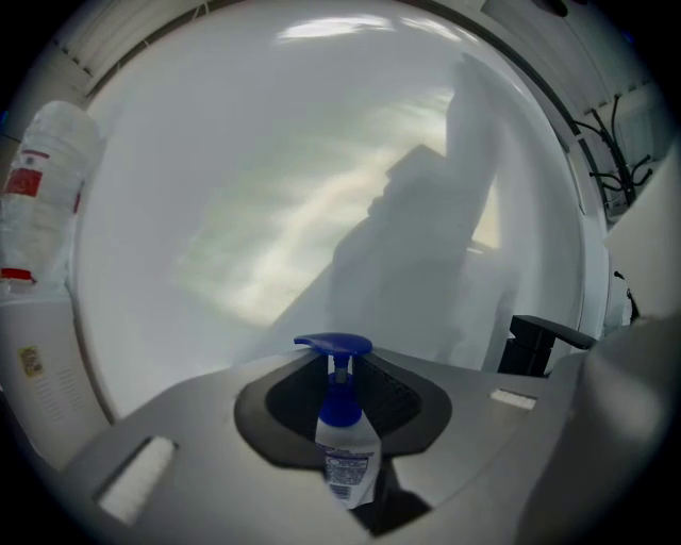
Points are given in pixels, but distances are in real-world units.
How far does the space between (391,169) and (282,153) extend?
0.114 m

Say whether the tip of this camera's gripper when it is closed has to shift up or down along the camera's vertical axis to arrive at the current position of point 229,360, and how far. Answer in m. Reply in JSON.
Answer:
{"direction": "down", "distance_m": 0.042}

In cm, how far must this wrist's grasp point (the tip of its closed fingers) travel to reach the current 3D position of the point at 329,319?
4.1

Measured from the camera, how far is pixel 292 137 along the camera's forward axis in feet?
0.455

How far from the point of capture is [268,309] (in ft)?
0.465

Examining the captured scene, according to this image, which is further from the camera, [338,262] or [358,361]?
[338,262]

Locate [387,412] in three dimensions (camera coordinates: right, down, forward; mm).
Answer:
(24, 71, 64)

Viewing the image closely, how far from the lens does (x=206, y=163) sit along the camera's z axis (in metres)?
0.131

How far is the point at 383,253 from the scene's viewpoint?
0.488ft

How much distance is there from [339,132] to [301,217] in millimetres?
107

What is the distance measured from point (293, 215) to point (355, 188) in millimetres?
65

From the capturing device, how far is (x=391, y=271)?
0.150 metres

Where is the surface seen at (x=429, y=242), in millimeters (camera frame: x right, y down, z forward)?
(92, -30, 152)

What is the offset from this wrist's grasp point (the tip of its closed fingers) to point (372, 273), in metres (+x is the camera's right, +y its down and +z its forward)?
(0.023, -0.052, 0.038)

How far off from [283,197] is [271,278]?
7.7 centimetres

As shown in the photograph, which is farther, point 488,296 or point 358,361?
point 488,296

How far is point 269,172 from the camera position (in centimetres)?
13.8

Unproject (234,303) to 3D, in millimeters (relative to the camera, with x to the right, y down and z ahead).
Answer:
(-103, 32, 139)

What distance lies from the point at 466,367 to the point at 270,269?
264 millimetres

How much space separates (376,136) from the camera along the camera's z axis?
14.5cm

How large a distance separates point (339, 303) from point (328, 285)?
0.066ft

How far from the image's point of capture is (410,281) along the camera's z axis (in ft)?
0.496

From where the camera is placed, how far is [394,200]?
149 mm

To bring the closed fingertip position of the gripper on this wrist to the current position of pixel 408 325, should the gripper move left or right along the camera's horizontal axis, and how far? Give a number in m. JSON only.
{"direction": "right", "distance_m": 0.061}

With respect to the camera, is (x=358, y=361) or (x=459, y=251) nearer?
(x=358, y=361)
